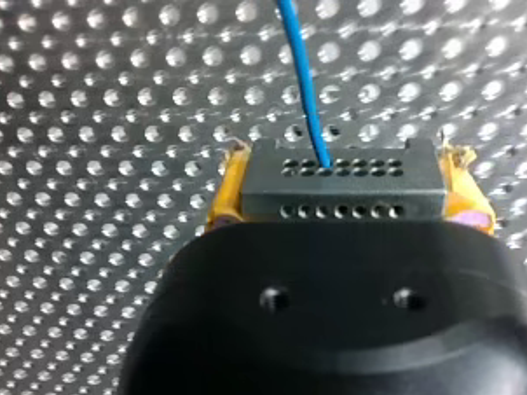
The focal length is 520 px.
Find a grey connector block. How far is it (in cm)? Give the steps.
Location: (381, 184)
Opposite edges: (245, 180), (442, 180)
Size in the image = 442 − 245 = 197 px
Real size ≈ 4.6 cm
Distance = focal length × real size ÷ size in the image = 520 × 4.6 ÷ 197 = 12.1 cm
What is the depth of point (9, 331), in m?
0.374
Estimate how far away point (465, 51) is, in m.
0.249
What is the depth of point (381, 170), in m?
0.124
